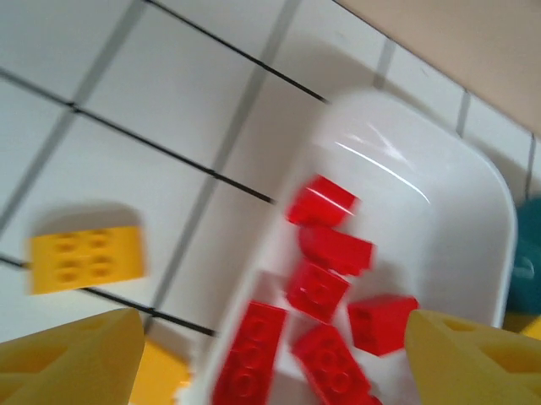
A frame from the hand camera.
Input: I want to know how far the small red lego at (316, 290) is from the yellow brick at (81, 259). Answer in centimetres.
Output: 14.2 centimetres
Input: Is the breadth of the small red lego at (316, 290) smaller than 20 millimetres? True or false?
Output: False
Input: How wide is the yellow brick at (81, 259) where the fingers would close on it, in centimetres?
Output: 3.1 centimetres
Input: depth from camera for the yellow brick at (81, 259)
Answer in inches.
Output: 7.2 inches
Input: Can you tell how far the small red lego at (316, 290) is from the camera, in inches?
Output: 8.6 inches
